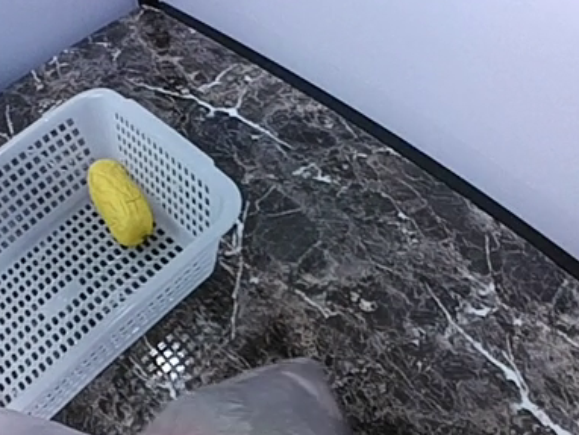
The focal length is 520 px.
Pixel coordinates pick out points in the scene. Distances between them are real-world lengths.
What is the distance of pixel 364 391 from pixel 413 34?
1.155ft

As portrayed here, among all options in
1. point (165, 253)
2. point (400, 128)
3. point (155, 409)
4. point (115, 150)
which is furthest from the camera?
point (400, 128)

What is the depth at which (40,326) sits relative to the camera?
472mm

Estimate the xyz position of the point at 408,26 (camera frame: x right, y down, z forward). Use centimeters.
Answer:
(11.9, -19.7, 50.0)

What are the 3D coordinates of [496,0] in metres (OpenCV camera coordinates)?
(0.177, -0.193, 0.403)

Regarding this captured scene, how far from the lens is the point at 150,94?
67.9 centimetres

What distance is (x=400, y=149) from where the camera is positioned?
1.917ft

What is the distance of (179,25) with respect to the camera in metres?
0.78

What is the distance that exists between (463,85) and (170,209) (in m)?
0.32

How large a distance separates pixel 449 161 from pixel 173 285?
0.33 meters

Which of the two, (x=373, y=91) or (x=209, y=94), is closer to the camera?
(x=373, y=91)

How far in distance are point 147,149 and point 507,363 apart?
39.6 cm

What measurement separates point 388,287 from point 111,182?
0.30 m

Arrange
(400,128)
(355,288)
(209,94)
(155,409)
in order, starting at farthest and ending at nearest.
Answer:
(209,94)
(400,128)
(355,288)
(155,409)

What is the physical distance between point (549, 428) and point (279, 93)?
0.49 m

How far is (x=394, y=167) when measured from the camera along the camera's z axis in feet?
1.86

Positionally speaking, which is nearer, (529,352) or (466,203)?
(529,352)

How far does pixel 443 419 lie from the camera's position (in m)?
0.40

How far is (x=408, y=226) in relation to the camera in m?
0.52

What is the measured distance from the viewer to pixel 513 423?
1.272ft

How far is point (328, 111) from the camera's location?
24.73 inches

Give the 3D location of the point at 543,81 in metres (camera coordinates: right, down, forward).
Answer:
(0.222, -0.125, 0.413)
